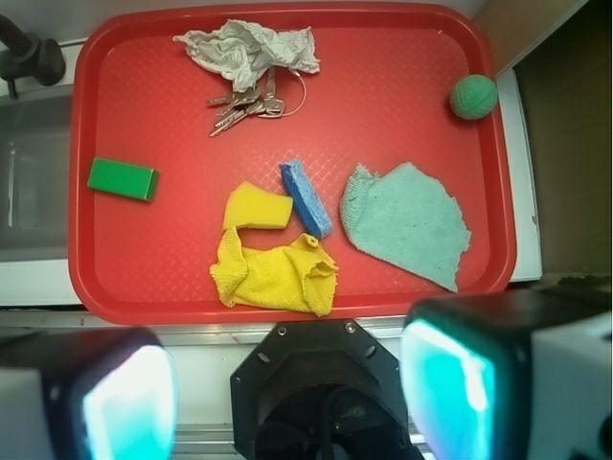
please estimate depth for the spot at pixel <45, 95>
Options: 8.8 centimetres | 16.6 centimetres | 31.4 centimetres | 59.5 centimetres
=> 31.4 centimetres
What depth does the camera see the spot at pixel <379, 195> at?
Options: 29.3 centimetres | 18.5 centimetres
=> 29.3 centimetres
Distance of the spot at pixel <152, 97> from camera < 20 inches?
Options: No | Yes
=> Yes
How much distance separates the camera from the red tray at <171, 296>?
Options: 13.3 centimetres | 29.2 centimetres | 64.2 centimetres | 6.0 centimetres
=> 29.2 centimetres
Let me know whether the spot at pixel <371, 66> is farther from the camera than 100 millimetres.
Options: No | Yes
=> Yes
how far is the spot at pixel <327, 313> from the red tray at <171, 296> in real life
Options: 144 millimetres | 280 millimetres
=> 144 millimetres
